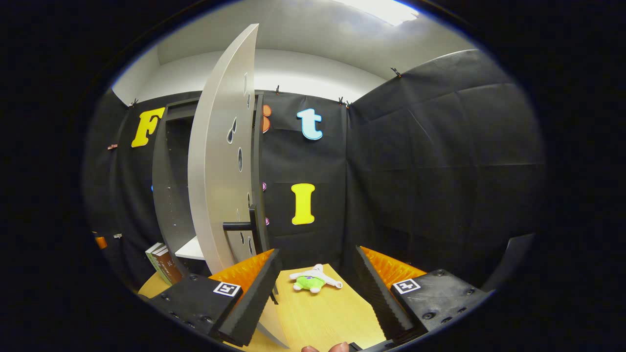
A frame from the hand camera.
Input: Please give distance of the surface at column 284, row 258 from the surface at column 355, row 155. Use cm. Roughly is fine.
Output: 103 centimetres
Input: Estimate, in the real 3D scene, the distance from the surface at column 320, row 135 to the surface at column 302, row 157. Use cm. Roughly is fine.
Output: 24 centimetres
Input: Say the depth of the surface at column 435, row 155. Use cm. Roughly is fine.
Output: 55 centimetres
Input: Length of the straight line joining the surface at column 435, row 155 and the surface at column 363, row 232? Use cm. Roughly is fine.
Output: 82 centimetres
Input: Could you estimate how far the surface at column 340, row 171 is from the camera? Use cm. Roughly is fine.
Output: 122 centimetres
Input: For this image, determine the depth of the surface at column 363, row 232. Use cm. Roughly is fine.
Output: 109 centimetres
